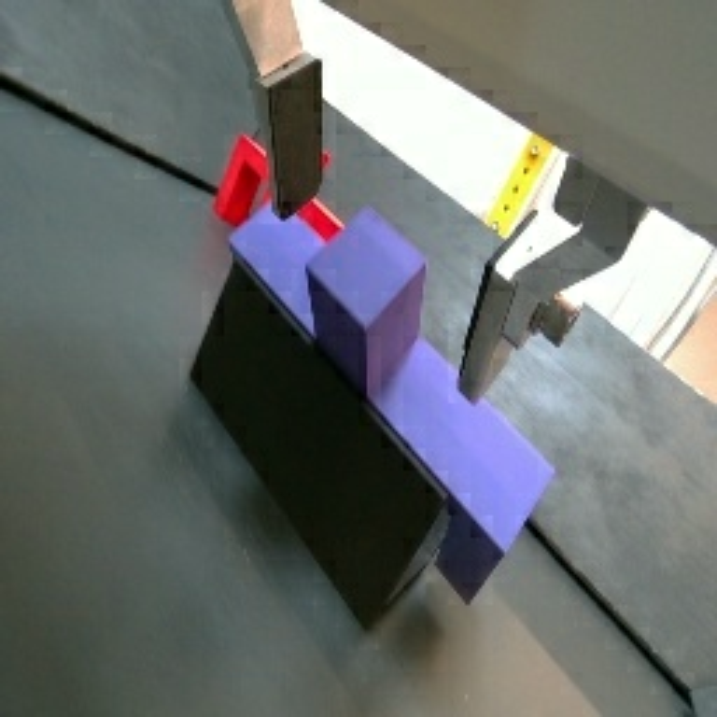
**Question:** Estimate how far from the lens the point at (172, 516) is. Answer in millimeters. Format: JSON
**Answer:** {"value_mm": 143}

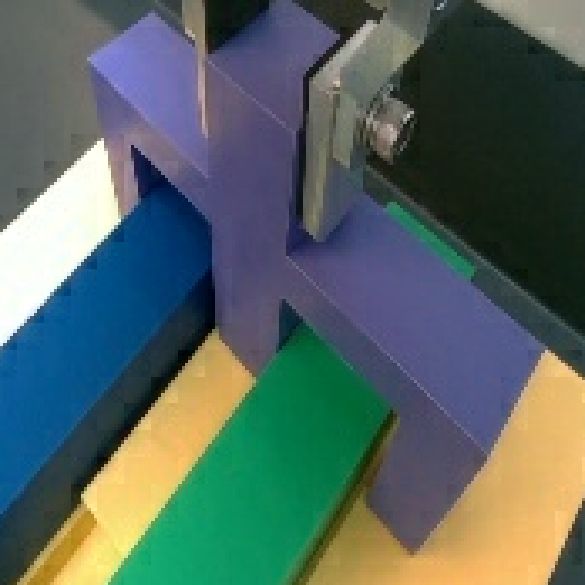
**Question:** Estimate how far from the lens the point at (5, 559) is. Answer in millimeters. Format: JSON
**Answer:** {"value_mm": 165}

